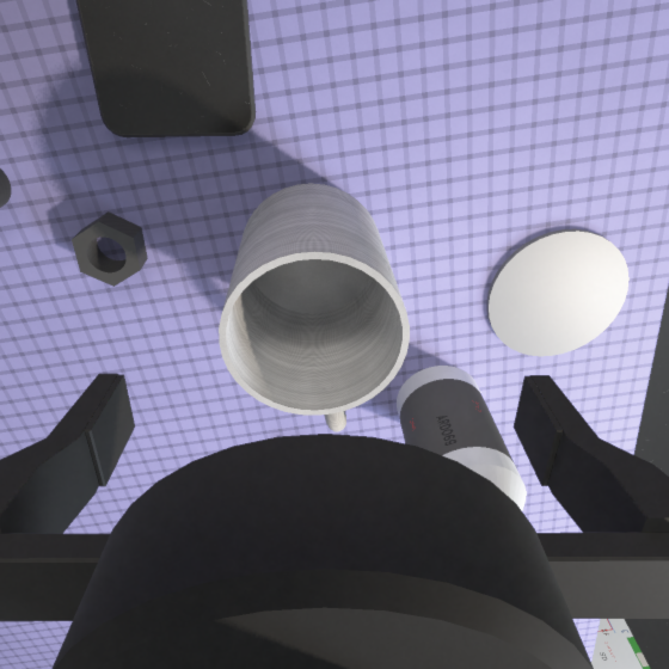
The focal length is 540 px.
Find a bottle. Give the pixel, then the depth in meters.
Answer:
(456, 425), 0.303 meters

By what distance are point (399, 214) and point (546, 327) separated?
0.123 m

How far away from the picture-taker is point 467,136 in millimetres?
281

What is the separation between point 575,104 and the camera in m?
0.275

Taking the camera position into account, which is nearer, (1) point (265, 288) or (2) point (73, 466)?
(2) point (73, 466)

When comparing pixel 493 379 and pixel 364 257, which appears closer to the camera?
pixel 364 257

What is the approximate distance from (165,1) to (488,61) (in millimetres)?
153

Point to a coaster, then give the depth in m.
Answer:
[557, 293], 0.327 m

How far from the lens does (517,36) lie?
0.258 m

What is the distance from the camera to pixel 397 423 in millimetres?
378

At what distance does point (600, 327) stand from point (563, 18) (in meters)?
0.180

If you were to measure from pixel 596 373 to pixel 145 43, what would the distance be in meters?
0.331

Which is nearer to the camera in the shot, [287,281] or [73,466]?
[73,466]

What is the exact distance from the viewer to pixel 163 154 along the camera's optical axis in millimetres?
277

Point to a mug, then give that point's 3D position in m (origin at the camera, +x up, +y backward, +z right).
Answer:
(313,307), at (0.016, -0.323, -0.013)

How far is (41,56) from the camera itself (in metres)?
0.252

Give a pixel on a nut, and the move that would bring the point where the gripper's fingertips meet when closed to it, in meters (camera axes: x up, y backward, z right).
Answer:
[103,263], offset (0.057, -0.154, -0.125)

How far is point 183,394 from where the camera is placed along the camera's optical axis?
1.168ft

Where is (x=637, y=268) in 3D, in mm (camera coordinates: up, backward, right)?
(40, -325, 184)

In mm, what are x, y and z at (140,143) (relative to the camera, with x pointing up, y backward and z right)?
(97, -274, -99)

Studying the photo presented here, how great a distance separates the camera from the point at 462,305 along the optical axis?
332 millimetres
